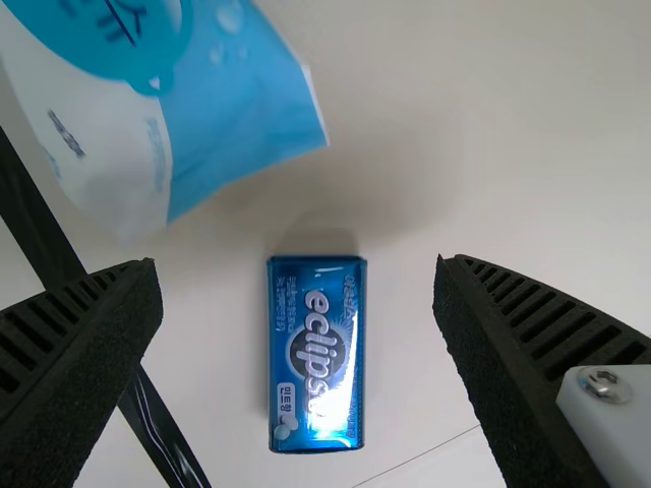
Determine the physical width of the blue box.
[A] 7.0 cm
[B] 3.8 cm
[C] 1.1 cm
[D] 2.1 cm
[B]
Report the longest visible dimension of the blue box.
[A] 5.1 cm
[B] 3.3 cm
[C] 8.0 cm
[C]
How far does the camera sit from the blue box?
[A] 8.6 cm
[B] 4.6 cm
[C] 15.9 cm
[C]
